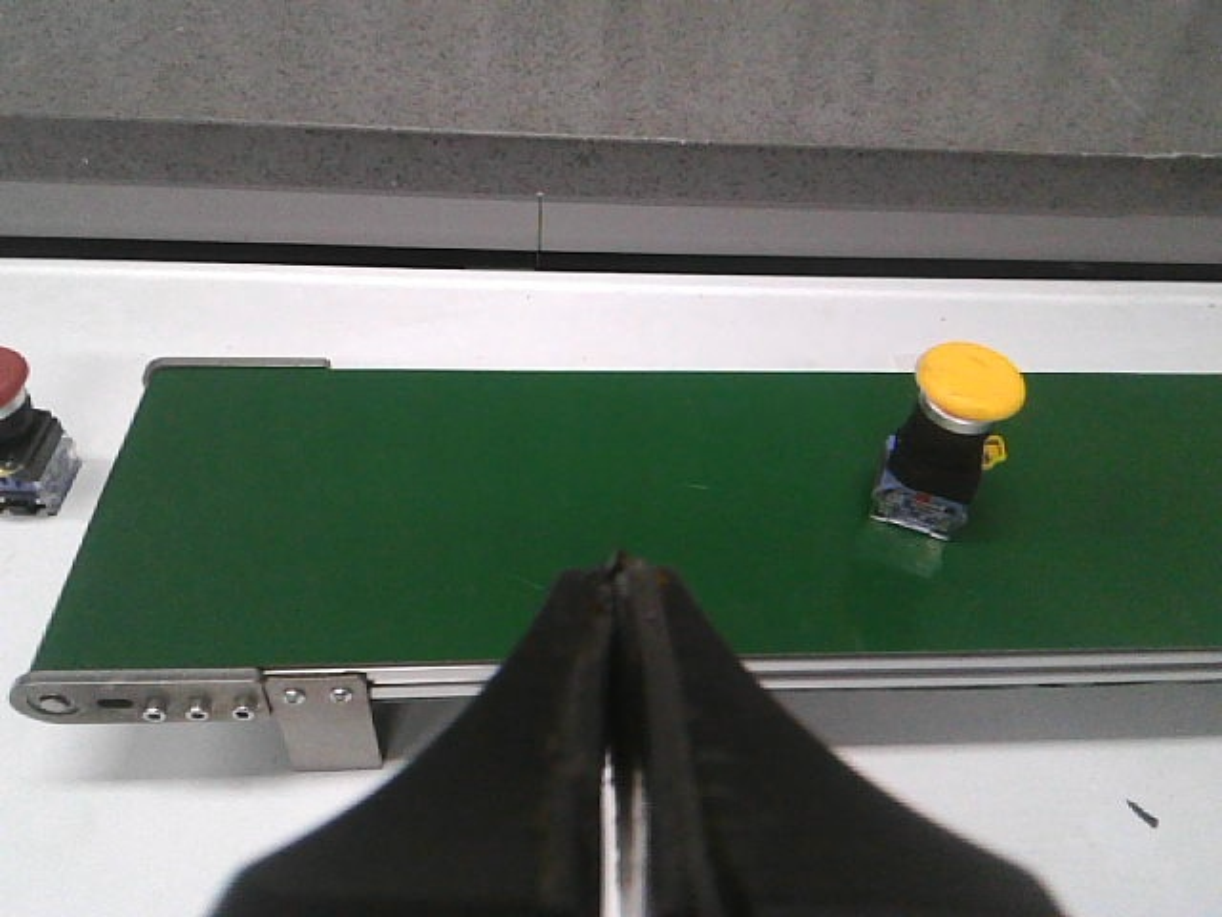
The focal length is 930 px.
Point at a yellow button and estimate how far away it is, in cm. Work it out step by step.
Pixel: (969, 381)
Edge pixels: (919, 382), (1024, 382)
Apparent span = 1024 − 919 = 105 px
Physical span ≈ 3.8 cm
Distance from the camera = focal length × physical span / apparent span = 930 × 3.8 / 105 = 33.7 cm
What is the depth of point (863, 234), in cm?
59.4
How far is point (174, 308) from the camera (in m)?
0.541
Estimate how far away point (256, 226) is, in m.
0.565
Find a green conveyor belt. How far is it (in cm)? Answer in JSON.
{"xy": [294, 516], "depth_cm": 36.1}
